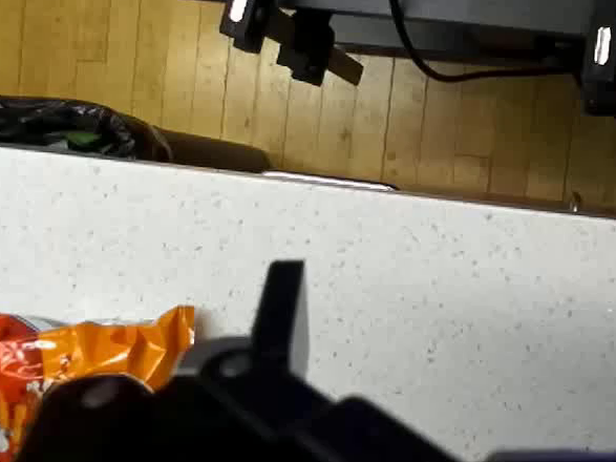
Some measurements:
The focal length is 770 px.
[request] What's the distance to the spot at (x=255, y=110) from the camera position (centimetres)?
[reply] 137.1
[request] Estimate the real-world distance between the spot at (x=109, y=201) and the spot at (x=271, y=353). (in centimetres)
[reply] 32.3
[request] What distance separates the spot at (x=570, y=181) from the camera (centimetres)?
[reply] 120.5
[request] How far does the spot at (x=109, y=201) lie from the point of view of this shot (centimetres)?
[reply] 42.3
[request] Depth-wise, which is further back, the spot at (x=271, y=353) or the spot at (x=375, y=258)?
[reply] spot at (x=375, y=258)
[request] Say the depth of the spot at (x=589, y=413). (in centimetres)
[reply] 35.3
[request] Distance of the spot at (x=601, y=148) relative to the spot at (x=375, y=258) (centimetres)?
[reply] 92.7
